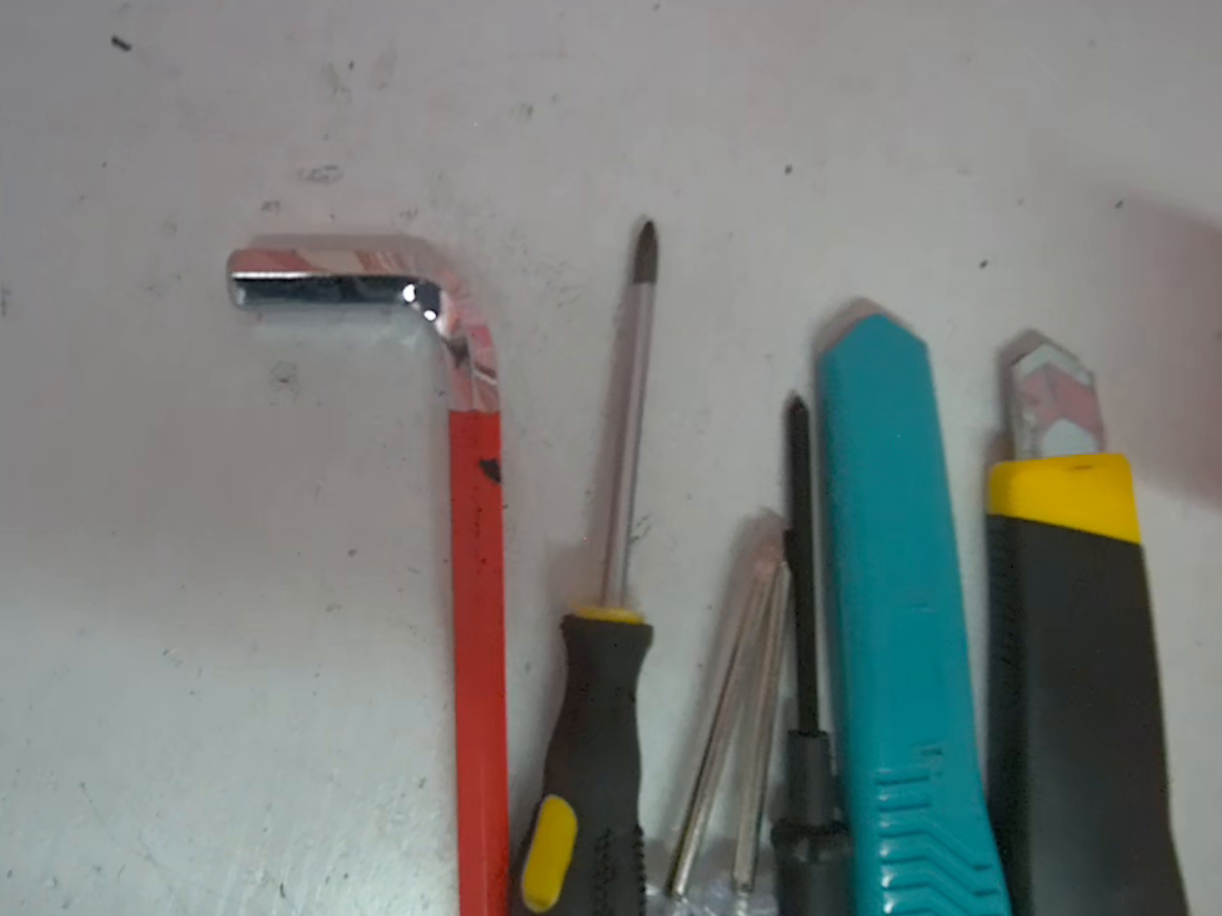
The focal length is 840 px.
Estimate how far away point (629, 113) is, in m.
0.17
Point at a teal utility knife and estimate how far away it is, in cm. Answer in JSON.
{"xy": [911, 677], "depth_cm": 17.3}
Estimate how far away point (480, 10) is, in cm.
17.1
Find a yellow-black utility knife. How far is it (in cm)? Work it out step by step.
Pixel: (1088, 806)
Endpoints: (989, 765), (1166, 743)
Span in pixels = sqrt((1166 - 989)^2 + (765 - 743)^2) = 178 px
True span ≈ 3.7 cm
Depth = focal length * true span / span in pixels = 840 * 3.7 / 178 = 17.5 cm
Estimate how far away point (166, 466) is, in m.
0.17
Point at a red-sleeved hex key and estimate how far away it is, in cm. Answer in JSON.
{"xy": [476, 677], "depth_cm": 16.5}
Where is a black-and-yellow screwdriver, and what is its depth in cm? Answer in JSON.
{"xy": [582, 846], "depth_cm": 15.7}
